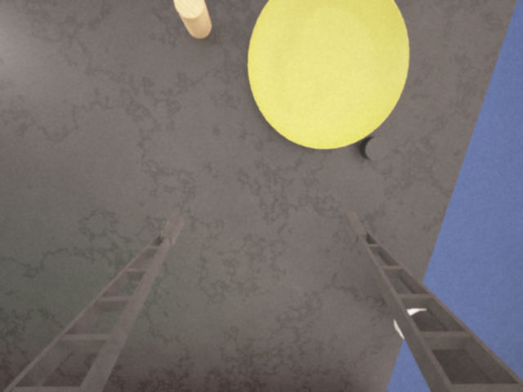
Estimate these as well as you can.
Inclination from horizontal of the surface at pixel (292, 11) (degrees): 28
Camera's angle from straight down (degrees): 14
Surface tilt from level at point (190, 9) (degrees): 0
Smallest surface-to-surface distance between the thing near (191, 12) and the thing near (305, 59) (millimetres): 62
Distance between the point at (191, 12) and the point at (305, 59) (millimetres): 169
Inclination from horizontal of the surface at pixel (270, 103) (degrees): 30
